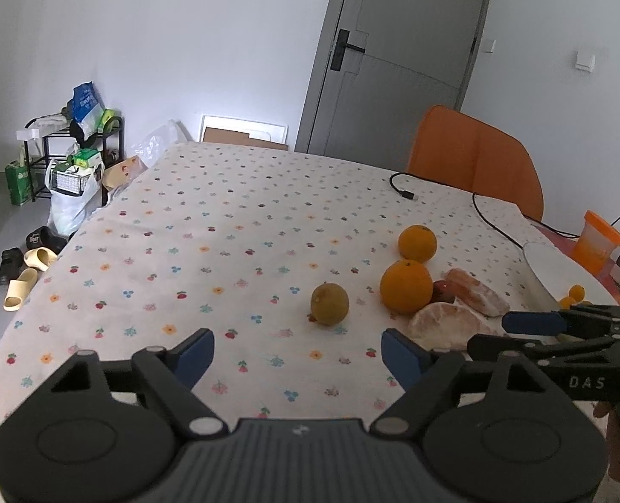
Estimate, in the real 3D scene, the distance from the worktop at (218,238) to the yellow-green fruit at (330,304). [mm] Roughly is fine. 119 mm
Estimate, in the real 3D scene, the distance from pixel (374,12) to pixel (252,72). [mm] Roughly is fine. 722 mm
Estimate, in the real 3D scene, the distance from pixel (346,186) to pixel (204,311). [mm] Roughly is fine. 293 mm
Estimate, in the real 3D scene, the distance from pixel (109,410) to pixel (325,190). [mm] Roughly is fine. 370 mm
